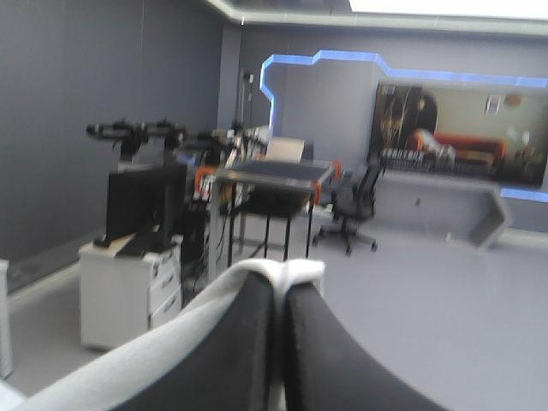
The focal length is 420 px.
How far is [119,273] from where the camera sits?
223.9 centimetres

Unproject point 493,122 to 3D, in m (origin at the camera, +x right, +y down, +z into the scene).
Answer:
(2.704, -0.770, 5.231)

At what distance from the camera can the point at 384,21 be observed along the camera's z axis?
18.096 feet

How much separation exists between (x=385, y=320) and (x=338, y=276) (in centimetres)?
77.6

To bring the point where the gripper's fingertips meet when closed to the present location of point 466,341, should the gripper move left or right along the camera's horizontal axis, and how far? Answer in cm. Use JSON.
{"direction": "right", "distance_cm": 132.0}

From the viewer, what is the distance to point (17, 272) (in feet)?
9.737

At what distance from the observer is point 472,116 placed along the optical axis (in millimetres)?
5300

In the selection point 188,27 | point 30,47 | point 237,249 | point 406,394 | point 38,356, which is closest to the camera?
point 406,394

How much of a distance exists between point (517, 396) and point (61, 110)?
353.0 centimetres

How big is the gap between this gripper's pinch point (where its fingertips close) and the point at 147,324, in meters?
2.346

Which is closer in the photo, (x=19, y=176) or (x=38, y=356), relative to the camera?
(x=38, y=356)

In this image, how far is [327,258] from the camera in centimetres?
425.8

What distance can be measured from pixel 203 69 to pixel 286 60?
1201 millimetres

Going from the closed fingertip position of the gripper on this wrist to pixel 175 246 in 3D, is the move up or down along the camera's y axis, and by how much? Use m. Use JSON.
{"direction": "down", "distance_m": 0.330}

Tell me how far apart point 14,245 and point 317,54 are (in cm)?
441.9

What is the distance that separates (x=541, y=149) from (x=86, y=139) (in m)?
5.000

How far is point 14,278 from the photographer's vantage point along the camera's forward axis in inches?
114.88

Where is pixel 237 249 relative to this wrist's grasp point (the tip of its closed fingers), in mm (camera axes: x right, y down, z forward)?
(-309, 525, 3560)

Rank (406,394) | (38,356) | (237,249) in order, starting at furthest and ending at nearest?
(237,249), (38,356), (406,394)

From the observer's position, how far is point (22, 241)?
9.795 ft

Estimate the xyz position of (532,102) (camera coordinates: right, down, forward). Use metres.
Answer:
(3.096, -0.996, 5.103)

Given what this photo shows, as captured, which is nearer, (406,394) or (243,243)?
(406,394)

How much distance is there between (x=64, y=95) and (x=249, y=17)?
3427mm

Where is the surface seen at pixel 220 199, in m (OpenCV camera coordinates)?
(-0.365, 0.093, 2.936)

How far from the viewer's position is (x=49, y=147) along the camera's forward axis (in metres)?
3.132

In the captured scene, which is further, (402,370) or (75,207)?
(75,207)

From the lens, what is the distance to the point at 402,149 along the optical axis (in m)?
5.575
